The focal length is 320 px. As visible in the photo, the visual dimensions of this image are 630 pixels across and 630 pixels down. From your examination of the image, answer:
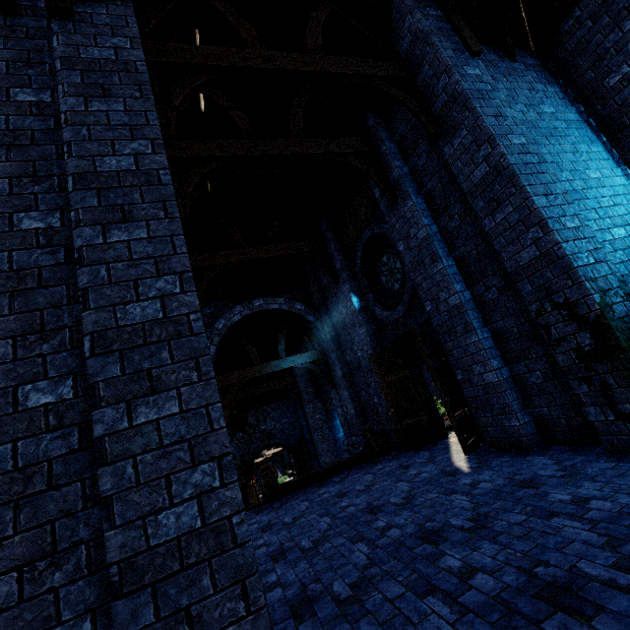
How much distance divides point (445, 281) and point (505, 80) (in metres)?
3.89

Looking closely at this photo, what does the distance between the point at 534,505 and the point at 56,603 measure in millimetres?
4214

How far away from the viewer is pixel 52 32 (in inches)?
129

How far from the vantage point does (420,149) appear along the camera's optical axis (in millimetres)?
6289

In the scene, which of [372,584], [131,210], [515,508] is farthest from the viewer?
[515,508]

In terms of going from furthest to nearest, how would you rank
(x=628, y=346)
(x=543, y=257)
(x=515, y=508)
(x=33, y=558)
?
(x=543, y=257) → (x=628, y=346) → (x=515, y=508) → (x=33, y=558)

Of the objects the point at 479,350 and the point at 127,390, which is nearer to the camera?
the point at 127,390

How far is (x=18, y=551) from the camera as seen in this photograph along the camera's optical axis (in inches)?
78.9

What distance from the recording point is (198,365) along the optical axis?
241 centimetres

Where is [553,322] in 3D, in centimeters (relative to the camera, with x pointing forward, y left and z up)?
(431, -327, -10)

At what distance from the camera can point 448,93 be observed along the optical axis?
16.8 feet

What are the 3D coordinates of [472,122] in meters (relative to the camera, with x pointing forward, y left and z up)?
(4.83, -2.41, 2.95)

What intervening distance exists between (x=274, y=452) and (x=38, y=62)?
140 ft

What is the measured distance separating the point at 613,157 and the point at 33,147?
8769 millimetres

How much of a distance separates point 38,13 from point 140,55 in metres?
1.50

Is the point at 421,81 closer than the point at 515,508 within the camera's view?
No

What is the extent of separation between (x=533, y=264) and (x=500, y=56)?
4737 mm

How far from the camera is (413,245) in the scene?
21.7 ft

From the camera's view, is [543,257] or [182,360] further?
[543,257]

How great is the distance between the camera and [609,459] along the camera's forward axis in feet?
12.7

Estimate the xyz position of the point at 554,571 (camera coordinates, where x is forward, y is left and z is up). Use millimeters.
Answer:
(2348, -1786, -1911)

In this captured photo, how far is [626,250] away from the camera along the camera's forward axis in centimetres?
486

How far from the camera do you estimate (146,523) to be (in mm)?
1987
